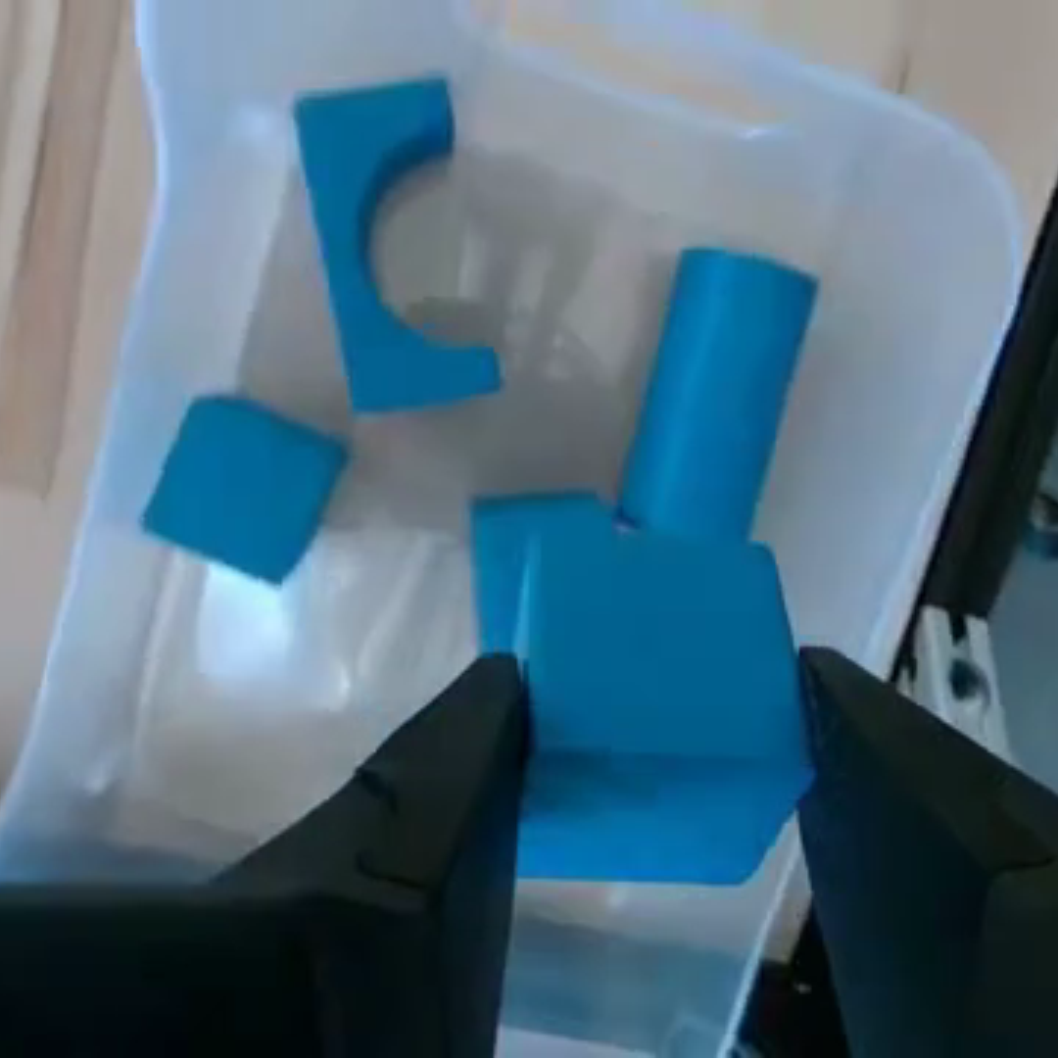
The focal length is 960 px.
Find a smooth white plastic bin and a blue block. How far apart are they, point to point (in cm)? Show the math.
Smooth white plastic bin: pixel (659, 142), depth ≈ 21.9 cm
Blue block: pixel (254, 468), depth ≈ 18.7 cm
Offset across the image ≈ 11.3 cm
Depth offset = 21.9 - 18.7 = 3.2 cm
Distance = √(offset across the image² + depth offset²) = √(11.3² + 3.2²) = 11.7 cm
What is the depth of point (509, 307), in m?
0.222
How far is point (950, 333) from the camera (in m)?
0.237
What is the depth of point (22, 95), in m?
0.200
